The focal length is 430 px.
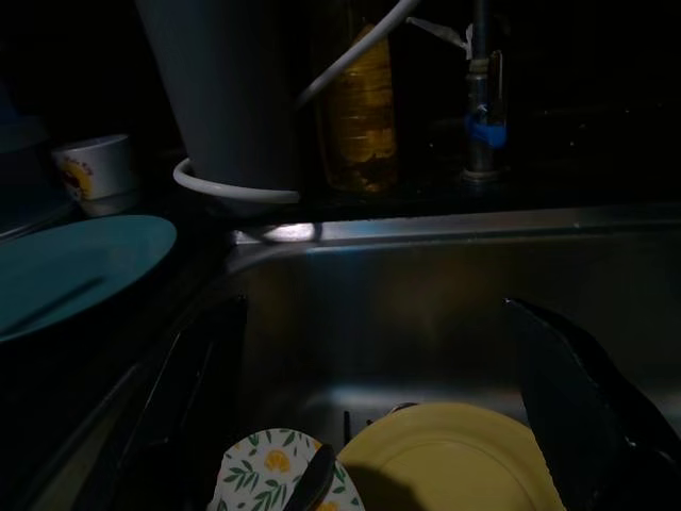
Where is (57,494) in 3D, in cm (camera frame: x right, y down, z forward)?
(-15.0, 13.2, 22.9)

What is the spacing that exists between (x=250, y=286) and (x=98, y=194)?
0.231m

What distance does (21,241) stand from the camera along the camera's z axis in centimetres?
42.4

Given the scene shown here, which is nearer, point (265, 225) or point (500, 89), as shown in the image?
point (500, 89)

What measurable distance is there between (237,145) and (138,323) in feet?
0.599

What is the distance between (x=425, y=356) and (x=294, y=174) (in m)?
0.231

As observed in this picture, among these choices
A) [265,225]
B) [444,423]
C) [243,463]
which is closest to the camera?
[243,463]

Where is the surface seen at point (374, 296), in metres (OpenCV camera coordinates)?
(0.035, 0.049, 0.427)

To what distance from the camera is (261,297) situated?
421 millimetres

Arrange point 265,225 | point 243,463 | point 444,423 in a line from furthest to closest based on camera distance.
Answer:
1. point 265,225
2. point 444,423
3. point 243,463

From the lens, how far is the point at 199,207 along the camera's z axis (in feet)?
1.596

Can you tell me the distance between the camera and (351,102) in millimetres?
429

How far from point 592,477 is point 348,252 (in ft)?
1.153

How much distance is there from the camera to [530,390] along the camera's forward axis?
95 mm

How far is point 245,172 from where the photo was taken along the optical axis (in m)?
0.413

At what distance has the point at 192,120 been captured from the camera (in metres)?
0.402

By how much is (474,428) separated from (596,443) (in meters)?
0.318

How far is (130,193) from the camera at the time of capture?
1.701 feet

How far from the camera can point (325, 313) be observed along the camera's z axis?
0.442 m

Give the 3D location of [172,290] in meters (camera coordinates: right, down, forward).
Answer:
(-0.137, 0.035, 0.355)

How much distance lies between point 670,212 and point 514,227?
127 millimetres

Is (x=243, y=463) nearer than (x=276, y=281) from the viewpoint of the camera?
Yes
